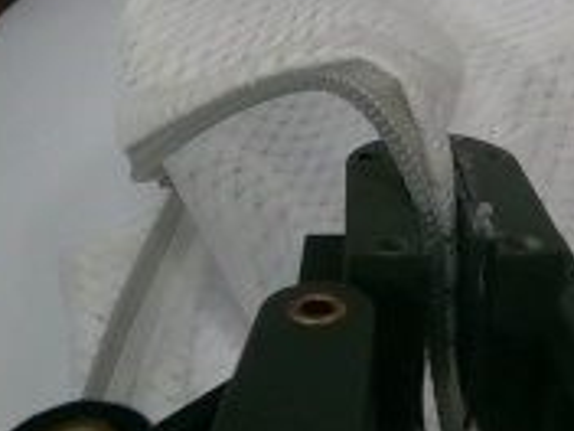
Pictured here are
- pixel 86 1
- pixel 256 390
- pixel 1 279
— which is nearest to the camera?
pixel 256 390

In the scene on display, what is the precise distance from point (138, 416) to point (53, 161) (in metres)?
0.21

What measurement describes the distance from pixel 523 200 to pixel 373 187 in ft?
0.07

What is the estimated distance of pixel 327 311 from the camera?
76 mm

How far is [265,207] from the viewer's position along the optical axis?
0.19m

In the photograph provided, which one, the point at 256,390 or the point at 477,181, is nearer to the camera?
the point at 256,390

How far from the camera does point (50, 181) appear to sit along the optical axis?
0.838ft

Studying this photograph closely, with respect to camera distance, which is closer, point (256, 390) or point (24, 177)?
point (256, 390)

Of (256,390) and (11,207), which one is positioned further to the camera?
(11,207)

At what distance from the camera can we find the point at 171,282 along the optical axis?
8.18 inches

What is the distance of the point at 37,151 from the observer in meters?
0.26

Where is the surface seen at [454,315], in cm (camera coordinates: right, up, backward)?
(2.2, -1.3, -9.3)

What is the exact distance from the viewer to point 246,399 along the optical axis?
0.06 meters

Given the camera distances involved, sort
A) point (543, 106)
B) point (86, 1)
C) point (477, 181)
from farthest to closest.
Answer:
point (86, 1) → point (543, 106) → point (477, 181)

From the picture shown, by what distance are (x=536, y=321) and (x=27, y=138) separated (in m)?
0.23

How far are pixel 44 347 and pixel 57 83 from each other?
0.10 metres

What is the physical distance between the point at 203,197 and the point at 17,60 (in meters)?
0.14

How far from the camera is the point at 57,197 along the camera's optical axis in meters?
0.25

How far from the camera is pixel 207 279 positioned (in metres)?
0.20

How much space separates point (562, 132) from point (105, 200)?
0.479 ft

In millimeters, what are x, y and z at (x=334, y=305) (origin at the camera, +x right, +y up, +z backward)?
(5, -9, -76)

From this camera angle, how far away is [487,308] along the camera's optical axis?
7.9 centimetres

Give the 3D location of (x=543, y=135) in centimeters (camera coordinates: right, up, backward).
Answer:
(6.9, 2.2, -18.4)
